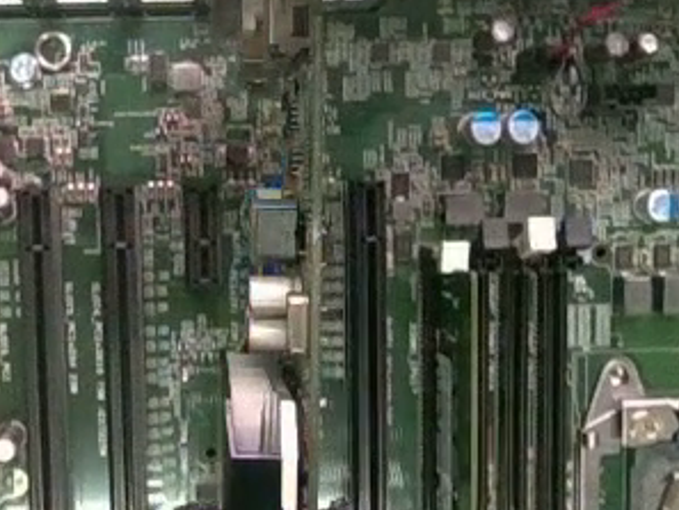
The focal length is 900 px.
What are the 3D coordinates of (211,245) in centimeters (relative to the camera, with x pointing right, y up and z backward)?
(-3.2, 0.2, -22.2)

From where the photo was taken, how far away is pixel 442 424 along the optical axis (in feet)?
0.780

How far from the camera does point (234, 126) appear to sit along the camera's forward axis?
0.227 meters

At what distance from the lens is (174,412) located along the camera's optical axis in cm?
22.8

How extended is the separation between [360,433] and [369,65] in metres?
0.094

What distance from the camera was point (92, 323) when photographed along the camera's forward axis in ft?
0.733

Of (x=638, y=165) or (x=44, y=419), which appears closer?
(x=44, y=419)

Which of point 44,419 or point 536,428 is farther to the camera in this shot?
point 536,428

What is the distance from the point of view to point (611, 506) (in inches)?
9.77

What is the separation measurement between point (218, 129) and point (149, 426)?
0.256ft

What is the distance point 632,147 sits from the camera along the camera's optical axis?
0.243 meters

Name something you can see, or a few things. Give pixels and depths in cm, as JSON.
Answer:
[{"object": "gpu", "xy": [261, 495], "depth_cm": 12.6}]

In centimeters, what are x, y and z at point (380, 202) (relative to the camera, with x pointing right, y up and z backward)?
(1.0, 1.3, -22.4)

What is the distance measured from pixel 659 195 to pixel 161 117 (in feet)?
0.415

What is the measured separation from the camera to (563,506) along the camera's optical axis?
0.800ft

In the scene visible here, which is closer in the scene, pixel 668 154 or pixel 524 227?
pixel 524 227

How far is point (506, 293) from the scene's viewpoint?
235mm

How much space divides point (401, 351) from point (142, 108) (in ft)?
0.298
